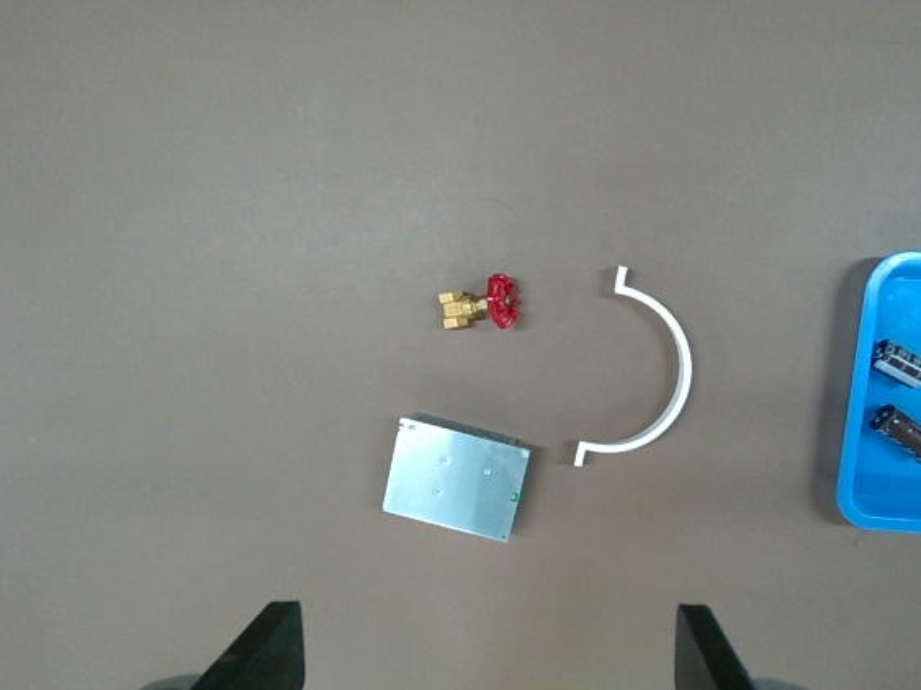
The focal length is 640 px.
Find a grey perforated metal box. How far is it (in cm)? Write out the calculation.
Pixel: (455, 474)
Edges: (393, 460), (520, 492)
Span in pixels = sqrt((520 - 393)^2 + (492 - 460)^2) = 131 px
Actual span: about 12.8 cm
Depth = focal length * actual span / span in pixels = 640 * 12.8 / 131 = 62.5 cm
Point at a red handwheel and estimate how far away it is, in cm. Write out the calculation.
Pixel: (503, 301)
Edges: (502, 273), (502, 327)
Span in pixels = 327 - 273 = 54 px
Actual span: about 5.0 cm
Depth = focal length * actual span / span in pixels = 640 * 5.0 / 54 = 59.3 cm
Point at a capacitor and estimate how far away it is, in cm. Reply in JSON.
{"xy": [889, 421], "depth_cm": 59.4}
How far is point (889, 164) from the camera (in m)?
0.58
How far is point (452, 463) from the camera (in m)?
0.62
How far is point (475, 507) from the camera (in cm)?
62.3
